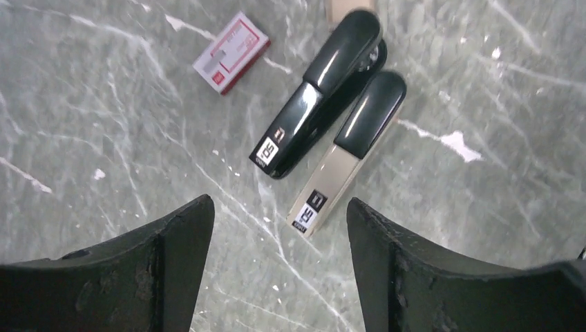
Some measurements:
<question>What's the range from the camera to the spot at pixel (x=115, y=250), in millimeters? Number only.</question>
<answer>81</answer>
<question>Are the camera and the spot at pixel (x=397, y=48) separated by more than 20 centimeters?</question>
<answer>Yep</answer>
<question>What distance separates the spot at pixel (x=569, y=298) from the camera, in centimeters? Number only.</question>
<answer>3.5</answer>
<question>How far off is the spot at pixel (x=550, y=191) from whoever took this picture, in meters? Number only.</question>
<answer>0.246</answer>
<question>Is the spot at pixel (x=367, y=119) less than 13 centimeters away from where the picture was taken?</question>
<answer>Nope</answer>
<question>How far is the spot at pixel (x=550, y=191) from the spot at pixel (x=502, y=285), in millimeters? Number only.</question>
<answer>274</answer>
